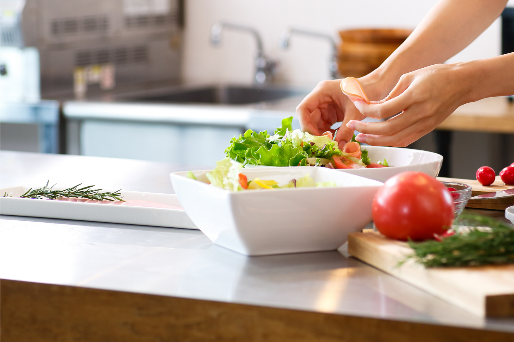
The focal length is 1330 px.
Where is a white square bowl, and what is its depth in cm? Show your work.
Position in the image: (278, 210)
Edge pixels: (184, 209), (370, 209)
Apparent size = 370 − 184 = 186 px
Physical size ≈ 18.7 cm
Depth = focal length × physical size / apparent size = 1330 × 18.7 / 186 = 133.7 cm
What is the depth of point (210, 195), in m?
1.322
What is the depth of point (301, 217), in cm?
133.0
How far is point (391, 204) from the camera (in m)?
1.308
